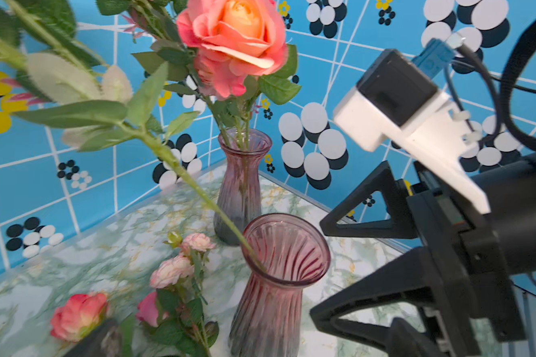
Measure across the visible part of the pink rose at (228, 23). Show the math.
True span ≈ 6.9 cm
Edge pixels: (183, 41), (274, 5)
Span in the image = √((274 - 183)² + (41 - 5)²) = 98 px
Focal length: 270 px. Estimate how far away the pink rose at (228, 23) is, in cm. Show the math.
Depth = focal length × true span / span in the image = 270 × 6.9 / 98 = 19.0 cm
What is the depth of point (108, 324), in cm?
9.0
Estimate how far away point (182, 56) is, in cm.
33.0
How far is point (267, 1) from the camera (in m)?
0.18
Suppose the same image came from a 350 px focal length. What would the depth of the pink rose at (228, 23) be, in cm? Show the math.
Depth = focal length × true span / span in the image = 350 × 6.9 / 98 = 24.6 cm
